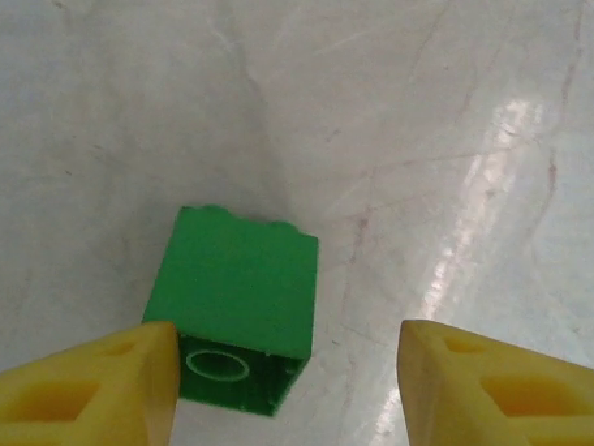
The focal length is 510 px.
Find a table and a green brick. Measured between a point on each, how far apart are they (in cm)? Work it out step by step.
Table: pixel (395, 37), depth ~ 12.7 cm
Green brick: pixel (232, 308), depth ~ 9.8 cm
Offset in the image plane ~ 7.0 cm
Depth offset = 12.7 - 9.8 = 2.9 cm
Straight-line distance = sqrt(offset in the image plane**2 + depth offset**2) = sqrt(7.0**2 + 2.9**2) = 7.6 cm
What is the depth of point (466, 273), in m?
0.13
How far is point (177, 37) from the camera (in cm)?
11.9
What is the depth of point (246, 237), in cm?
11.1
